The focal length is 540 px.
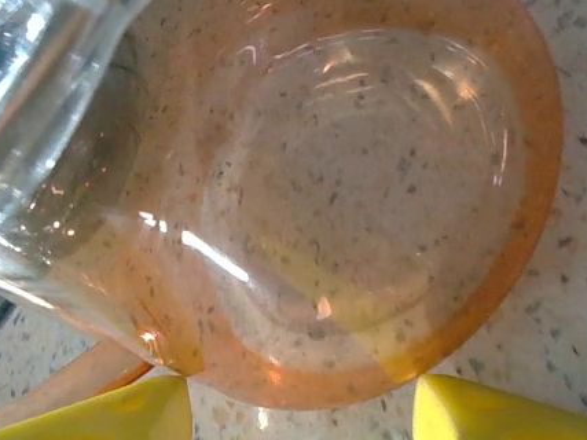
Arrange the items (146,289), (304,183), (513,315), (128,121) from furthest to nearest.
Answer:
1. (128,121)
2. (146,289)
3. (304,183)
4. (513,315)

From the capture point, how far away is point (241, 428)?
12.5cm

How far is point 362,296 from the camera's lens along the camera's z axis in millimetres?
121

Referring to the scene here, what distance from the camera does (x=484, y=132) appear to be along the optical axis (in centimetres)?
11.5

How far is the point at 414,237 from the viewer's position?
0.385ft

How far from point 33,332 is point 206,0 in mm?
129

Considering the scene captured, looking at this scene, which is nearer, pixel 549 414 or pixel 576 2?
pixel 549 414

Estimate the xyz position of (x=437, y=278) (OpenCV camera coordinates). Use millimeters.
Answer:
(30, 12, 111)

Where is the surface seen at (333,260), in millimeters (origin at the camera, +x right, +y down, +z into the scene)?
(9, 10, 128)

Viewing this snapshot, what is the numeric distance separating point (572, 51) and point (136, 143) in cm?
13.3

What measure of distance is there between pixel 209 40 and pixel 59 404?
0.125 meters

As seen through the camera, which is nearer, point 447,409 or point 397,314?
point 447,409

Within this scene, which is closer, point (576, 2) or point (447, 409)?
point (447, 409)

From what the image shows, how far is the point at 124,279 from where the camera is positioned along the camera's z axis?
167 millimetres

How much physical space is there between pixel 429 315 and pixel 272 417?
0.138 ft

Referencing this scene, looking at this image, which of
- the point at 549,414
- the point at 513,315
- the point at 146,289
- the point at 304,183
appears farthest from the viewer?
the point at 146,289

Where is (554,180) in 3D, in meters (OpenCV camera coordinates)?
(0.050, -0.007, 0.101)

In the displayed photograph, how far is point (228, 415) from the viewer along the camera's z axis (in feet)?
0.420

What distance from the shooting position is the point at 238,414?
0.127 metres

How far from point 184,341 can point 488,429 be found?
3.75 inches

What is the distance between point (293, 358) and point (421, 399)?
4.3 centimetres

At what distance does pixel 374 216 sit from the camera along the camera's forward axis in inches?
4.91

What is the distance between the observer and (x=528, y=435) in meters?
0.071
